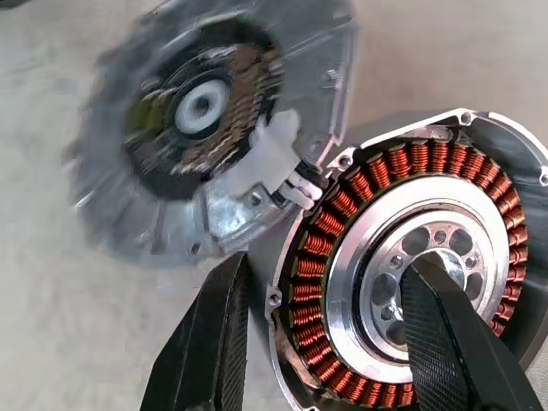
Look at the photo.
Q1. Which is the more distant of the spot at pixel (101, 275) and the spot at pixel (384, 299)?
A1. spot at pixel (101, 275)

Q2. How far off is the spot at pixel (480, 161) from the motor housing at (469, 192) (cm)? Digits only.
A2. 0.9

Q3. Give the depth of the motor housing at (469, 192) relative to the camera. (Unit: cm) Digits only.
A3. 9.8

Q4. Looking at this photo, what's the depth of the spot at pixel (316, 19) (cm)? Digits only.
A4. 9.9

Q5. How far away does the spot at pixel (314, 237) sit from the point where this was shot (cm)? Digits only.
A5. 9.1

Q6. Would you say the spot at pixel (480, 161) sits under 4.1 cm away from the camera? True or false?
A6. false

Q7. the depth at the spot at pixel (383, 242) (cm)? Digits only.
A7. 9.5

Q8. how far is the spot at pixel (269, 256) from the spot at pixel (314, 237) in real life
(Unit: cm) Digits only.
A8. 1.1

